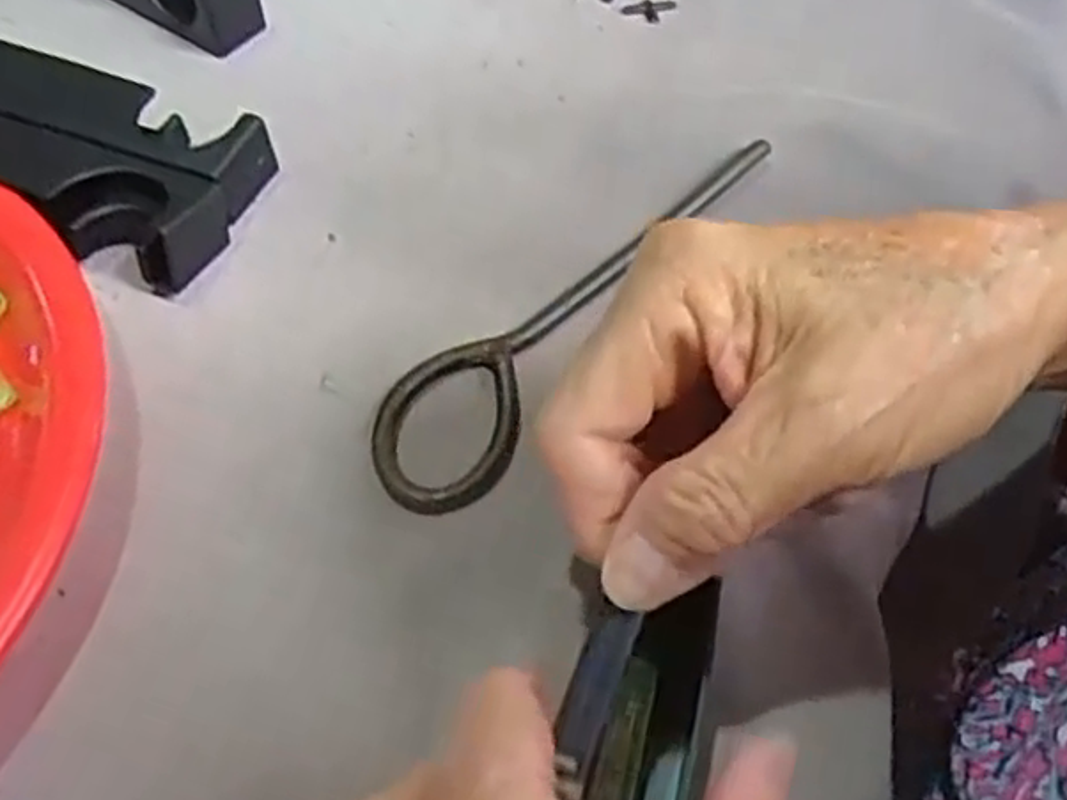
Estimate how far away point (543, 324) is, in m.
0.340
